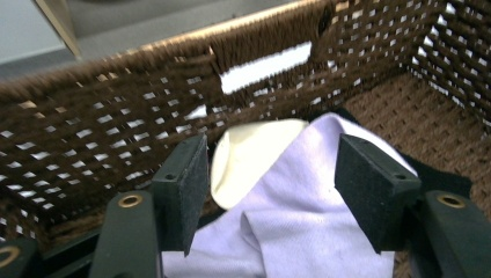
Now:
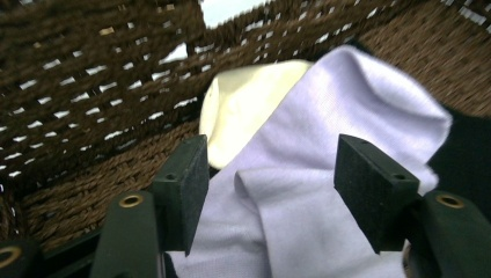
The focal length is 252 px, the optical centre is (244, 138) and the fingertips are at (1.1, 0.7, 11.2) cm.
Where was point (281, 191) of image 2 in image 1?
[279, 230]
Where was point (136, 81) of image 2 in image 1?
[162, 132]
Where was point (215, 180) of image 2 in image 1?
[224, 218]
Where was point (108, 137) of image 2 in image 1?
[130, 177]
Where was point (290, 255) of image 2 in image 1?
out of view
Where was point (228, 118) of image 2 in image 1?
[235, 165]
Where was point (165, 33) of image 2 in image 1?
[191, 97]
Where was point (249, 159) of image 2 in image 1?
[253, 202]
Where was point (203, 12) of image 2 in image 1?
[222, 82]
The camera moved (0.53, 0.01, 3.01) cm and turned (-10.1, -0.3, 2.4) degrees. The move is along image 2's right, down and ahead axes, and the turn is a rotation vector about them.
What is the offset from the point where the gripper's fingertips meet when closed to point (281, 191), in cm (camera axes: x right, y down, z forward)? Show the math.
Same point in image 1: (279, 230)
Lens distortion: small
Without the rotation = (279, 230) rotated by (10.1, 0.3, -2.4) degrees = (281, 181)
Disparity in y = 181 − 191 = -10 px
Pixels from centre = 181 − 138 = 43 px
Depth = (focal length × move down − pixels from centre × move ahead) ÷ disparity = (252 × 0.01 − 43 × 3.01) ÷ (-10) = (2.52 − 129.43) ÷ (-10) = -126.91 ÷ (-10) = 12.7 cm
Right of the camera = (x − centre x) × depth ÷ focal length = (281 − 244) × 12.7 ÷ 252 = 1.9 cm
Down from the camera = (y − centre y) × depth ÷ focal length = (191 − 138) × 12.7 ÷ 252 = 2.7 cm
Offset = (right, down, depth) − fingertips = (1.9, 2.7, 12.7) − (1.1, 0.7, 11.2) = (0.8, 2.0, 1.5) cm
Between the fingers? no
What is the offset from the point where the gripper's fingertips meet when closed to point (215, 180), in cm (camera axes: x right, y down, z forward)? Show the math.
Same point in image 1: (224, 218)
Lens distortion: small
Without the rotation = (224, 218) rotated by (10.1, 0.3, -2.4) degrees = (228, 172)
Disparity in x = 228 − 215 = 13 px
Pixels from centre = 228 − 244 = -16 px
Depth = (focal length × move right − pixels from centre × move ahead) ÷ disparity = (252 × 0.53 − (-16) × 3.01) ÷ 13 = (133.56 − (-48.16)) ÷ 13 = 181.72 ÷ 13 = 14.0 cm
Right of the camera = (x − centre x) × depth ÷ focal length = (215 − 244) × 14.0 ÷ 252 = -1.6 cm
Down from the camera = (y − centre y) × depth ÷ focal length = (180 − 138) × 14.0 ÷ 252 = 2.3 cm
Offset = (right, down, depth) − fingertips = (-1.6, 2.3, 14.0) − (1.1, 0.7, 11.2) = (-2.7, 1.6, 2.8) cm
Between the fingers? no
